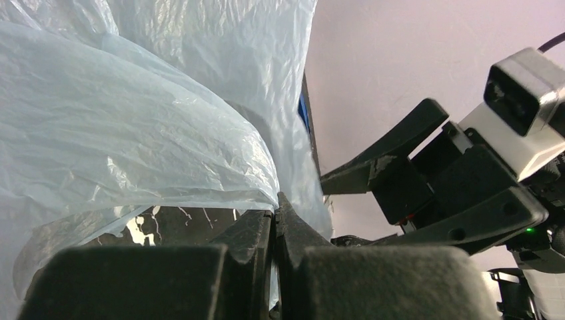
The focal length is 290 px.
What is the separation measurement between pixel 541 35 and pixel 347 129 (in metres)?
0.40

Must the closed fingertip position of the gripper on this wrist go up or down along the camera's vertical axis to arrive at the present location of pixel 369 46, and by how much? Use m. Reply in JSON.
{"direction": "up", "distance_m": 0.275}

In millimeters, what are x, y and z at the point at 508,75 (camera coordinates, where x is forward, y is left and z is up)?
(176, -143, 54)

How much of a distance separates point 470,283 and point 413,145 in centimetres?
21.9

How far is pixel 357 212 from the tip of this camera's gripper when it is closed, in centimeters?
69.2

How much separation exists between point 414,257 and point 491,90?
0.22 meters

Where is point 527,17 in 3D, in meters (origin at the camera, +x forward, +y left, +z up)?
(0.521, -0.458, 0.267)

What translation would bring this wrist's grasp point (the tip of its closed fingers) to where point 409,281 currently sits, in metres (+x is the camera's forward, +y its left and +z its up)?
(-0.118, -0.017, 0.005)

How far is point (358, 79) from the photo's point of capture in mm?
665

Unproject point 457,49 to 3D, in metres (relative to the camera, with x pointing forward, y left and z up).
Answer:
(0.576, -0.364, 0.229)

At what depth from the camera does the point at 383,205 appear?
0.26m

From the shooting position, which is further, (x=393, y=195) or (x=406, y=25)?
(x=406, y=25)

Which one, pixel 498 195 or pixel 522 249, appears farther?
pixel 522 249

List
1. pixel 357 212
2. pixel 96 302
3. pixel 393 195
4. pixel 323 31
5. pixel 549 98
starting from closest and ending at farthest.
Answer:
pixel 96 302 → pixel 549 98 → pixel 393 195 → pixel 323 31 → pixel 357 212

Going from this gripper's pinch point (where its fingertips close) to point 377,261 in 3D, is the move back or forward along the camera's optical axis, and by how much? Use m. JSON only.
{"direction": "back", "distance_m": 0.117}

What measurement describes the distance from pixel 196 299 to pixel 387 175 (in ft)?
0.82

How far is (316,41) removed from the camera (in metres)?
0.67

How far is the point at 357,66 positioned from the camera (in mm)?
655

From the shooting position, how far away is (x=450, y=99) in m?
0.61

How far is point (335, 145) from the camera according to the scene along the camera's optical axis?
2.417 ft

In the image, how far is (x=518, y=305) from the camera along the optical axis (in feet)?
1.44

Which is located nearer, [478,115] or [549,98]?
[549,98]

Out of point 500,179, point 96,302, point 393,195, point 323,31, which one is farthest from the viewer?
point 323,31

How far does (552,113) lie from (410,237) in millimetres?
112

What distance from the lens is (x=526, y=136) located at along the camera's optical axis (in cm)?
18.8

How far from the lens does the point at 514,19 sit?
52.9 cm

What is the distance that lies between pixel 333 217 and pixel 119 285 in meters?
0.83
